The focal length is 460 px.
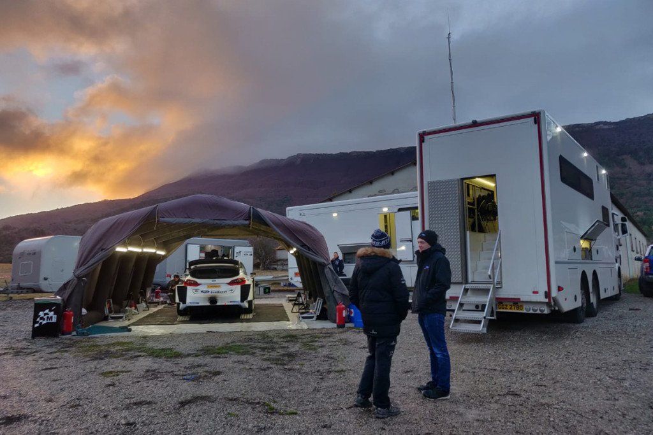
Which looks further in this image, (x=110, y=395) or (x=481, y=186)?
(x=481, y=186)

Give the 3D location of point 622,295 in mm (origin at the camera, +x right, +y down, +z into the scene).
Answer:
(9995, 2652, 15719)

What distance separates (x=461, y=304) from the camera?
784cm

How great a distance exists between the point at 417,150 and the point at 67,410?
6818 millimetres

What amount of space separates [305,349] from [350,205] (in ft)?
28.9

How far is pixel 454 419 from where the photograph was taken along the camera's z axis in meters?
4.12

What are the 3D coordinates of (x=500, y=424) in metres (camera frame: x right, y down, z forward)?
(1.49, 1.78, 3.99)

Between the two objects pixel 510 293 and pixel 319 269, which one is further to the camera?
pixel 319 269

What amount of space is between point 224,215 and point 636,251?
34.4 metres

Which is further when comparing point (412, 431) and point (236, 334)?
point (236, 334)

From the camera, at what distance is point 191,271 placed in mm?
11273

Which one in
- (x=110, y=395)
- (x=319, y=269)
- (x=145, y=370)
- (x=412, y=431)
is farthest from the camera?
(x=319, y=269)

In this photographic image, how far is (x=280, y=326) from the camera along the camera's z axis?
10102 mm

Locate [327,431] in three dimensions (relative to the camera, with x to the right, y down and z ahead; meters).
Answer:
(0.01, 1.77, 3.84)

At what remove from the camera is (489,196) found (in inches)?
389

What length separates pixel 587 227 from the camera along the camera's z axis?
32.5 feet

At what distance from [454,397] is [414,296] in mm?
1098

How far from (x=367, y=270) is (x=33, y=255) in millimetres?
18507

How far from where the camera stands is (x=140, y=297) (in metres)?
14.8

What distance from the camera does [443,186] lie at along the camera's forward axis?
848 cm

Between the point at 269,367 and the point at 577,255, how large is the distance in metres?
6.33

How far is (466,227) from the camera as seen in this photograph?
27.5ft

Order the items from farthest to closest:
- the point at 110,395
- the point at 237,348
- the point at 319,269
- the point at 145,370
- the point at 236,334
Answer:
the point at 319,269
the point at 236,334
the point at 237,348
the point at 145,370
the point at 110,395
